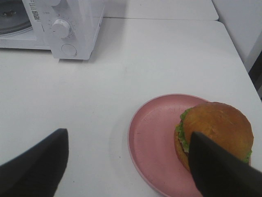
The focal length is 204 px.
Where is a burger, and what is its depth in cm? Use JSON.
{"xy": [217, 127], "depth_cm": 29.2}
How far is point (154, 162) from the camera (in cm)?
35.1
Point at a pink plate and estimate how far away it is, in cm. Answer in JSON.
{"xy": [153, 140], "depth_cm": 37.9}
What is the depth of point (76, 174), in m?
0.346
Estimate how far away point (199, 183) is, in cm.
10.8
